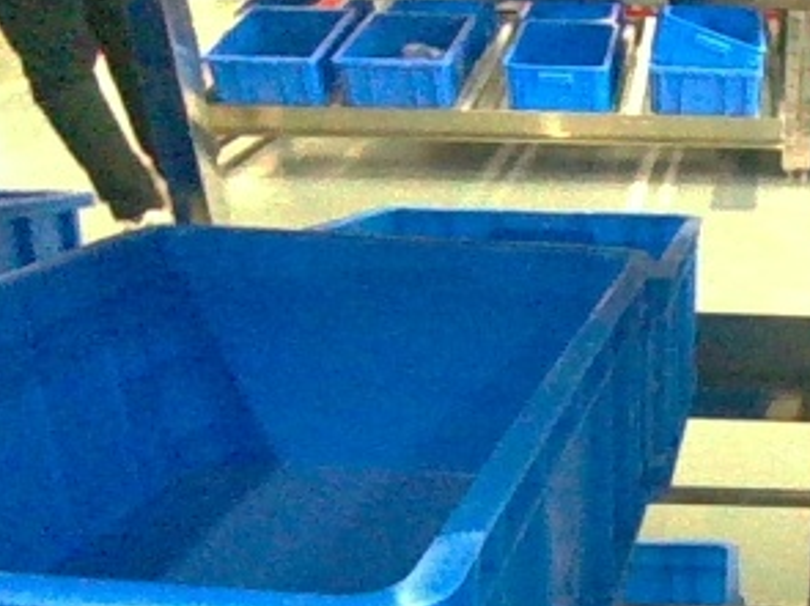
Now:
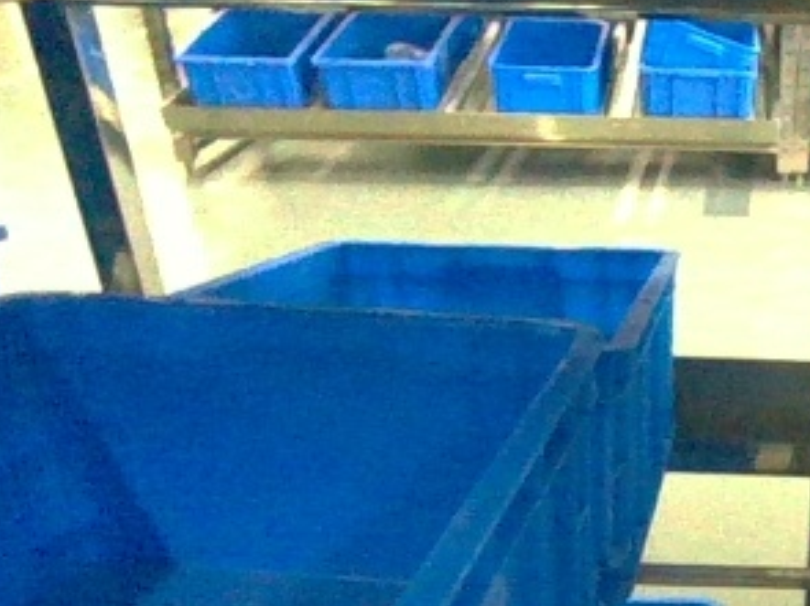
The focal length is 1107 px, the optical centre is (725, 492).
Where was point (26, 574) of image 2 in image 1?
[158, 463]
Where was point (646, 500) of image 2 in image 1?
[677, 421]
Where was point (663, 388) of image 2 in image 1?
[689, 332]
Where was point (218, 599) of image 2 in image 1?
[318, 488]
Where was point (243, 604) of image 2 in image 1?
[339, 492]
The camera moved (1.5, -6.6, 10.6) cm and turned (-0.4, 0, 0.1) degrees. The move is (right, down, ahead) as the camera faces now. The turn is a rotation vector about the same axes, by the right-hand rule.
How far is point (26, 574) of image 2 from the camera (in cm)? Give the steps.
Match in image 1: (158, 463)
Lens distortion: small
Corrected for the turn = (158, 463) rotated by (0.4, 0, -0.1) degrees = (158, 456)
Parallax in x = 158 − 26 = 132 px
Pixels from centre = 158 − 725 = -567 px
Depth = (focal length × move right − pixels from centre × move ahead) ÷ parallax = (1107 × 1.5 − (-567) × 10.6) ÷ 132 = (1660.5 − (-6010.2)) ÷ 132 = 7670.7 ÷ 132 = 58.1 cm
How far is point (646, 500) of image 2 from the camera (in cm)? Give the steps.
Match in image 1: (677, 421)
Lens distortion: small
Corrected for the turn = (677, 421) rotated by (0.4, 0, -0.1) degrees = (677, 413)
Parallax in y = 413 − 500 = -87 px
Pixels from centre = 413 − 492 = -79 px
Depth = (focal length × move down − pixels from centre × move ahead) ÷ parallax = (1107 × (-6.6) − (-79) × 10.6) ÷ (-87) = (-7306.2 − (-837.4)) ÷ (-87) = -6468.8 ÷ (-87) = 74.4 cm
